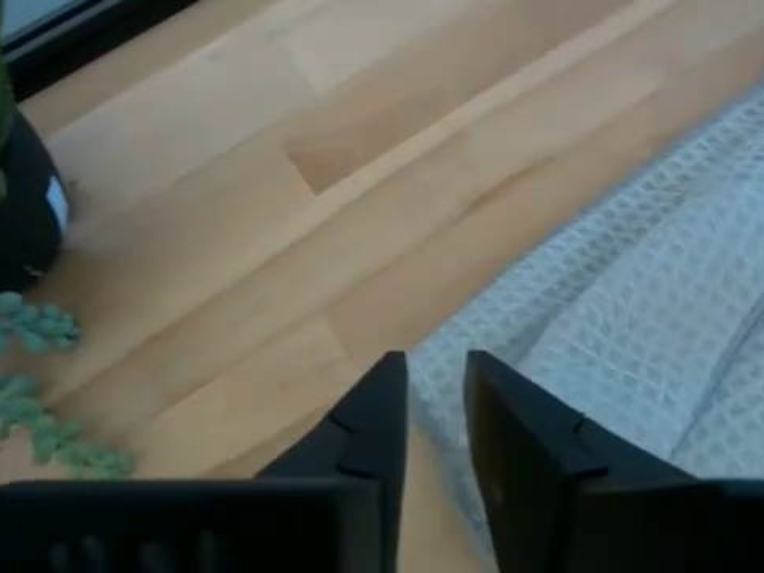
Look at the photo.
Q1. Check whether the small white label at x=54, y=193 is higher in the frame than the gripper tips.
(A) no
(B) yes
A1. (B) yes

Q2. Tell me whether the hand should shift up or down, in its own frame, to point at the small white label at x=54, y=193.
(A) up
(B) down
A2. (A) up

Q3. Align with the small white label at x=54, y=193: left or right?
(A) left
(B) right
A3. (A) left

